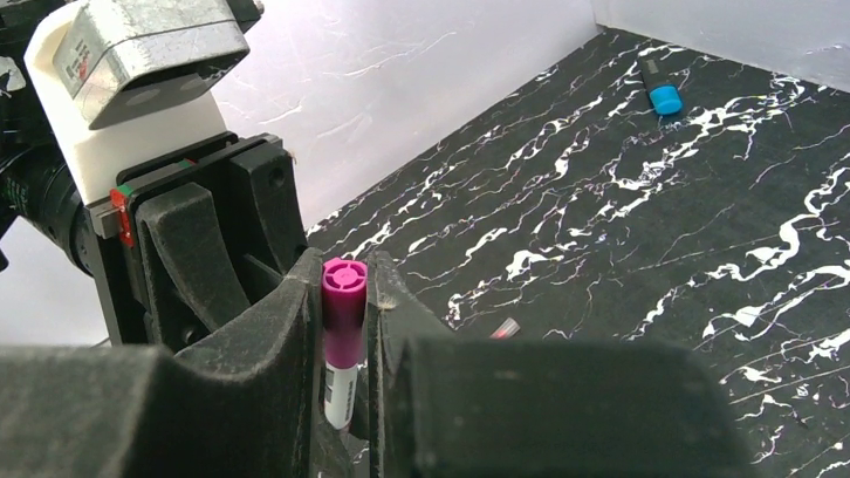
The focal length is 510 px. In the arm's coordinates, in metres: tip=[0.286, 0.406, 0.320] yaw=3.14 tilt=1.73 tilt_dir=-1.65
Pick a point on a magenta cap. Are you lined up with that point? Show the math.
Magenta cap: pixel (342, 281)
Where the gripper would land, going straight down: below the image
Offset right in the image: about 0.006 m
Offset up in the image: about -0.018 m (measured parallel to the ground, though from here the point appears above the landing spot)
Image right, in the arm's axes = (cos(yaw), sin(yaw)) = (cos(3.14), sin(3.14)) = (-1.000, 0.002)
Image up, in the arm's axes = (-sin(yaw), cos(yaw)) = (-0.002, -1.000)
Move = offset right * image right + offset up * image up = 0.006 * (-1.000, 0.002) + (-0.018) * (-0.002, -1.000) = (-0.006, 0.018) m
Goal = tip + move = (0.286, 0.406) + (-0.006, 0.018) = (0.280, 0.424) m
Distance to move = sqrt((-0.006)^2 + 0.018^2) = 0.019 m
Lined up (within 0.02 m)? 0.019 < 0.02, so yes
